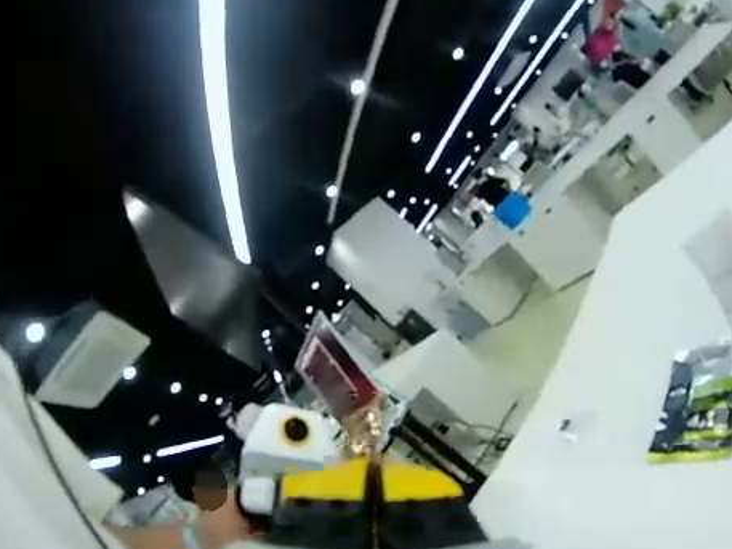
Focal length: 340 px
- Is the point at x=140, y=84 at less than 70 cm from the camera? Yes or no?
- no
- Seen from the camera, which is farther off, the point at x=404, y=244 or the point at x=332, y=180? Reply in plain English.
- That would be the point at x=404, y=244.
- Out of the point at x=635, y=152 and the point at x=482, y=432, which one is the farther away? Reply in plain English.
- The point at x=635, y=152 is further.
